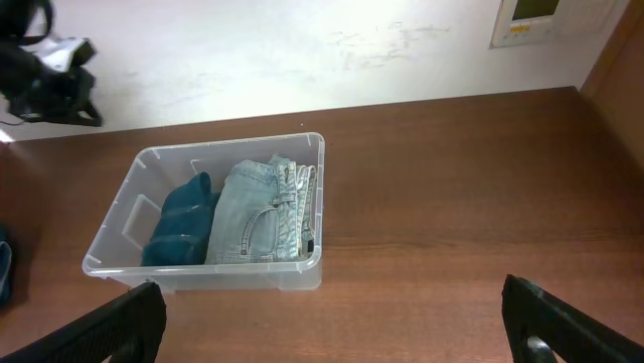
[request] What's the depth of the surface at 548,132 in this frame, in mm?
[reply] 728
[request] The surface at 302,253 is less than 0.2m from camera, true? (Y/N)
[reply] N
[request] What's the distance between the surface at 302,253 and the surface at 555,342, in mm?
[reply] 460
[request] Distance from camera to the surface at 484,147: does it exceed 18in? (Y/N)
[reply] Y
